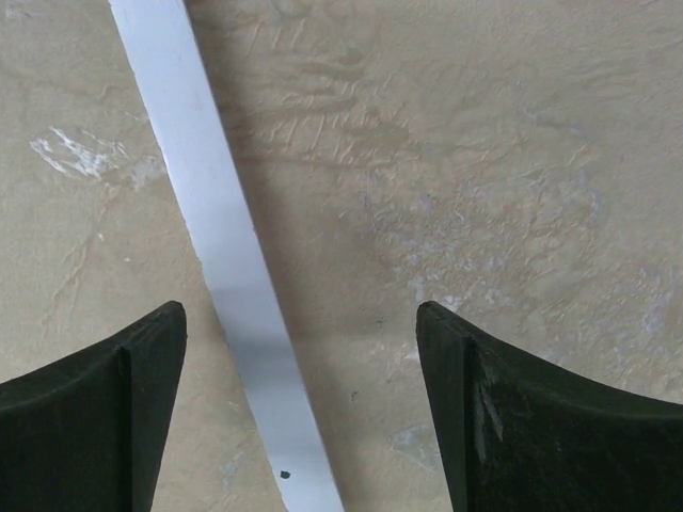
- For the log: distance between the spot at pixel (544, 153) and the spot at pixel (385, 492) (inches)? No need to be exact.
- approximately 6 inches
- For the log: distance between the spot at pixel (492, 185) and the spot at pixel (682, 75) (inches)? No need to be exact.
- approximately 3 inches
- For the log: distance between the spot at pixel (140, 395) and the spot at pixel (334, 155) (inches)? No need to be exact.
- approximately 4 inches
- Does the spot at pixel (682, 75) sit beyond the 4 inches mark from the camera? Return a boolean.
- true
